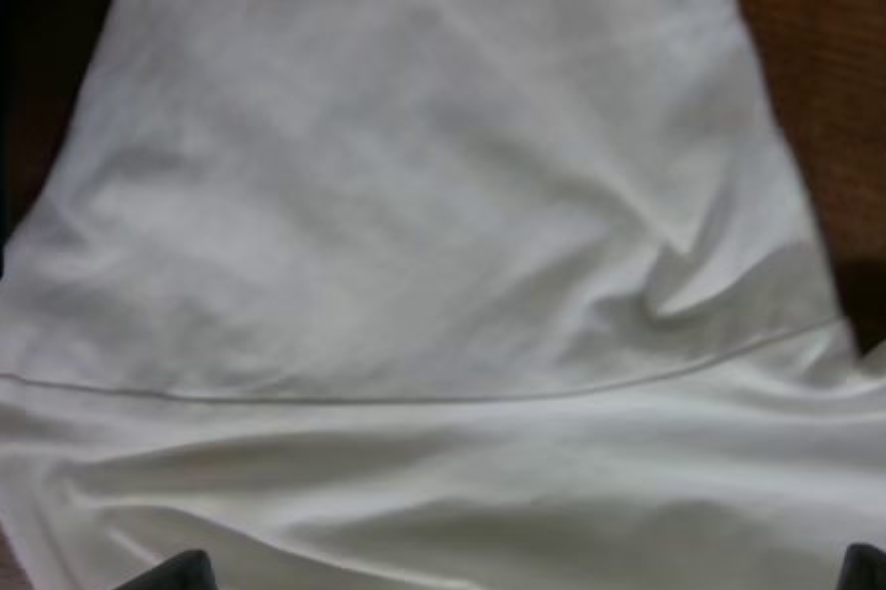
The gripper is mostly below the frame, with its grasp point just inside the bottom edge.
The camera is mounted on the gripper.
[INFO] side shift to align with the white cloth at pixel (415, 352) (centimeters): 3.2 left
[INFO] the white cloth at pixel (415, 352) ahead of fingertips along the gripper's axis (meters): 0.091
